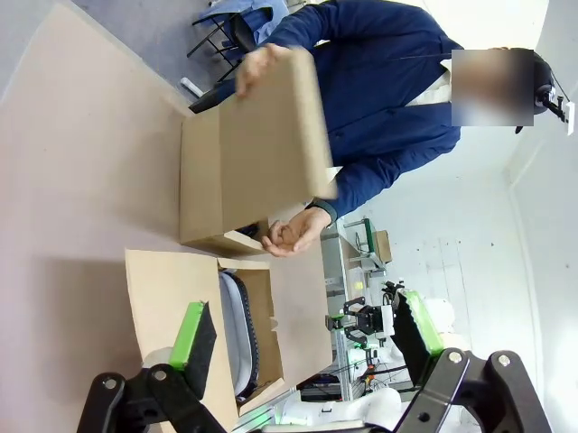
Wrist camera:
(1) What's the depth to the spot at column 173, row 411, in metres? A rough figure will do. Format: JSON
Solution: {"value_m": 0.08}
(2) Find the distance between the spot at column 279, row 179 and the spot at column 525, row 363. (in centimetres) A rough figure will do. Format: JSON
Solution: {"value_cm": 370}
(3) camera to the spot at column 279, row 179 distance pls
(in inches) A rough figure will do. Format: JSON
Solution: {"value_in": 17}
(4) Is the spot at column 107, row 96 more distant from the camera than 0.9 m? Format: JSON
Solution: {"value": false}
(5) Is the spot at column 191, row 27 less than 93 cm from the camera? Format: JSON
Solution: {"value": false}
